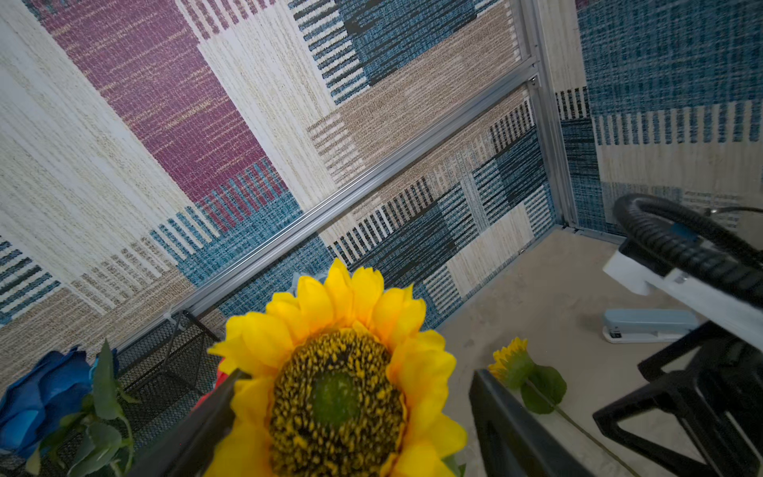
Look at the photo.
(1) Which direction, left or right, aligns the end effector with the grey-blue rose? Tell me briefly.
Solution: From what I can see, left.
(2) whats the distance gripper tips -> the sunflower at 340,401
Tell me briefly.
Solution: My estimate: 1.4 cm.
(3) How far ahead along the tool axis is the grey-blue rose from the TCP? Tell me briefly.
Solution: 5.4 cm forward.
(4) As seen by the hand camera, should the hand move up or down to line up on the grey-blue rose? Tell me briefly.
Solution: In the picture, down.
